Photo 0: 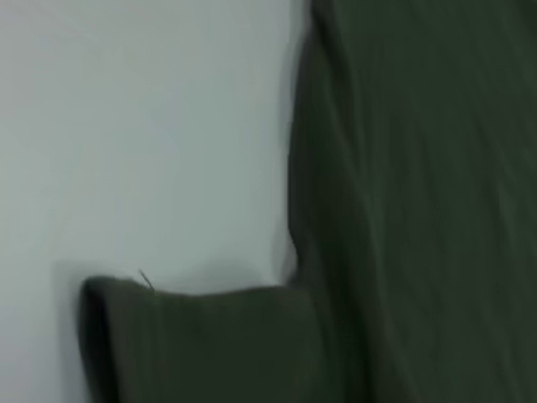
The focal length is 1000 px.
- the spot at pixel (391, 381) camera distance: 29.1 centimetres.
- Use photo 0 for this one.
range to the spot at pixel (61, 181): 23.6 centimetres.
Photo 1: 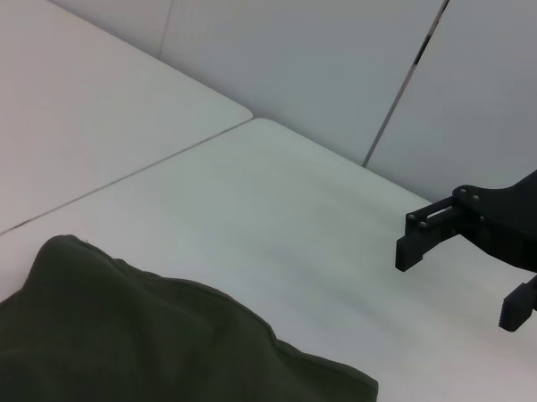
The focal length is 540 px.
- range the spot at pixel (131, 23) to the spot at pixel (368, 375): 70.7 centimetres.
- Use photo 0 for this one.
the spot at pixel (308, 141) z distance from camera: 33.6 centimetres.
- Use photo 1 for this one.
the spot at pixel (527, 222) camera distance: 32.5 centimetres.
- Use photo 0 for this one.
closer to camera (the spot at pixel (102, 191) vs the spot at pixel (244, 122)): The spot at pixel (102, 191).
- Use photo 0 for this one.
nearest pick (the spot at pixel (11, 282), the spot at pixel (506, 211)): The spot at pixel (11, 282).
